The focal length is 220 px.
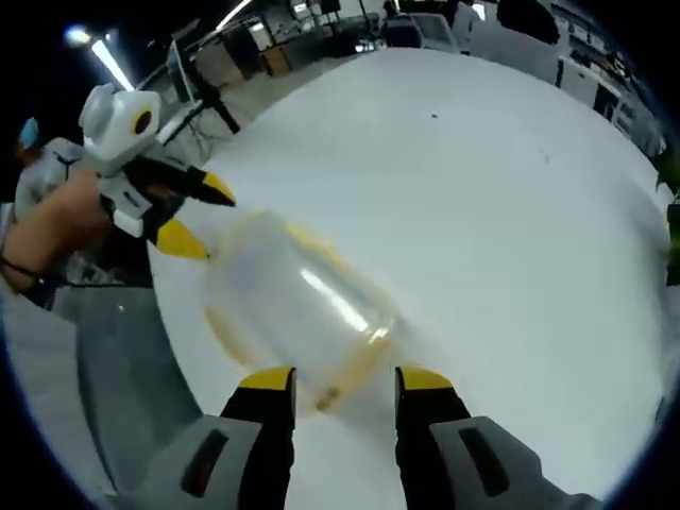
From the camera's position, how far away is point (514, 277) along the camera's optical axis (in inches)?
7.14

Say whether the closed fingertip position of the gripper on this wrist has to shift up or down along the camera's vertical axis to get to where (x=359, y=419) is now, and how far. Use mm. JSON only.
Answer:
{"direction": "down", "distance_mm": 91}

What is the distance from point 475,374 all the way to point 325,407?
14.4 cm

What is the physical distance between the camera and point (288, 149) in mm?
384

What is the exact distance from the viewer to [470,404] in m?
0.148

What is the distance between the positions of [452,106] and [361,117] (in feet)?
0.604

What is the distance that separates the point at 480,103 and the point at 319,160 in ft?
1.188

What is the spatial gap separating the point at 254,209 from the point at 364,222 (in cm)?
18.5

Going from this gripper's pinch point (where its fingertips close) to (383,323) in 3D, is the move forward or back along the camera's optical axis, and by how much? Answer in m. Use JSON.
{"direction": "forward", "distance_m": 0.078}

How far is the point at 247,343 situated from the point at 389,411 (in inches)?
6.87

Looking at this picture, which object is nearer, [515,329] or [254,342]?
[515,329]

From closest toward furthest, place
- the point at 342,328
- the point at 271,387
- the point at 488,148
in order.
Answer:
the point at 271,387 < the point at 342,328 < the point at 488,148

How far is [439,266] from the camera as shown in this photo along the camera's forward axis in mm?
212

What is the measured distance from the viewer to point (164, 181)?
0.169 metres

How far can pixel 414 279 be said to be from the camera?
0.704 feet

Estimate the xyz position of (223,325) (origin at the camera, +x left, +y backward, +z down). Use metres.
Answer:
(0.158, -0.257, 0.085)

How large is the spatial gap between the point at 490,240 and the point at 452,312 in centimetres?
9.2

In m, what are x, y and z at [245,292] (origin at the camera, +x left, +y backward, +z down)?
(0.125, -0.268, 0.040)

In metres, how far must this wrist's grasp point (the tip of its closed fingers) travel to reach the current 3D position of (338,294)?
0.107

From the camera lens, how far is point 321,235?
27.0cm

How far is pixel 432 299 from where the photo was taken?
0.201 m

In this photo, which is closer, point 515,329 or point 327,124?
point 515,329

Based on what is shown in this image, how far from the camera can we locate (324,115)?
1.357 feet

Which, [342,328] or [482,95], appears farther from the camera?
[482,95]

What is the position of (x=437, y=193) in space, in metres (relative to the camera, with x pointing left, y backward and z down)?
(-0.114, -0.249, -0.082)

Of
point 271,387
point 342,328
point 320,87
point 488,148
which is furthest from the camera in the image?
point 320,87

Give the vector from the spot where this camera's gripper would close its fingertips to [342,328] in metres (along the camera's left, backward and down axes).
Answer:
(0.012, -0.087, 0.011)
